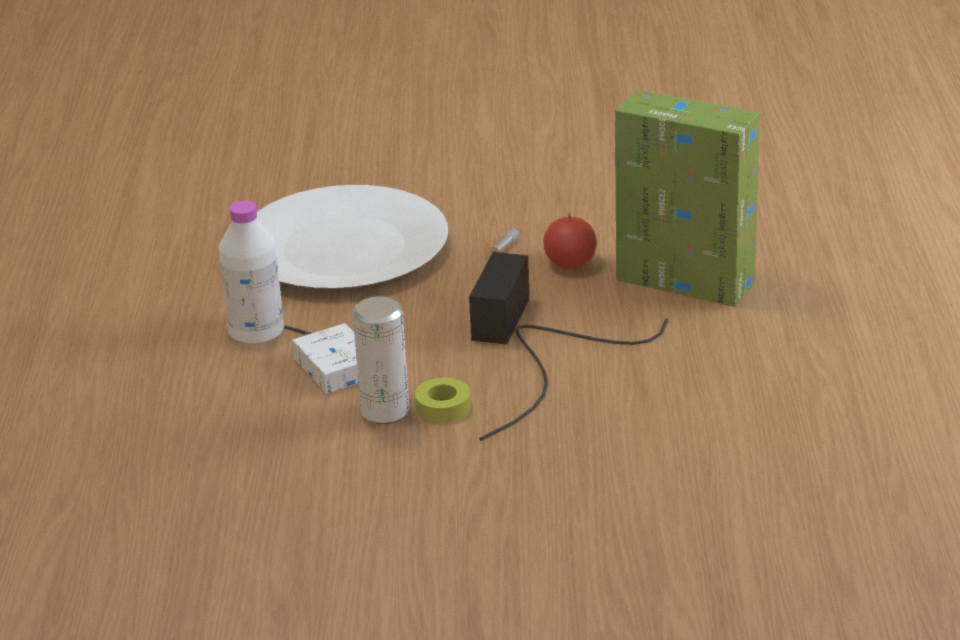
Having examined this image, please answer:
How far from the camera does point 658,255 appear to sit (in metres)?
2.592

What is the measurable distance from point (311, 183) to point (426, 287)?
31.7cm

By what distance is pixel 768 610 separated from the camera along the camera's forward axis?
2.102 m

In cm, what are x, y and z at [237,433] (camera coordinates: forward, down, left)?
(239.3, 12.2, 26.2)

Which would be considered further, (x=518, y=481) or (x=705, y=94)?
(x=705, y=94)

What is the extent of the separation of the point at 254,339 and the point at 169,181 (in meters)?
0.435

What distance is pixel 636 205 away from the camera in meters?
2.573

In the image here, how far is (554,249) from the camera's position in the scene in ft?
8.652

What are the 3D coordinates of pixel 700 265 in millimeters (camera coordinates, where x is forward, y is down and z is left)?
(2571, -63, -256)

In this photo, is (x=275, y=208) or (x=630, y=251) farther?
(x=275, y=208)

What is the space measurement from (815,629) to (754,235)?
63.8cm

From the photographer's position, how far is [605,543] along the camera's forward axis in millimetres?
2201

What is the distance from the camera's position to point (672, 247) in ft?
8.455

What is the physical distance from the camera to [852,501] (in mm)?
2244

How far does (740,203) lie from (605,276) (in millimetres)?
214

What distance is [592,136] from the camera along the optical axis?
2966mm

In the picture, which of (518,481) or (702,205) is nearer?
(518,481)
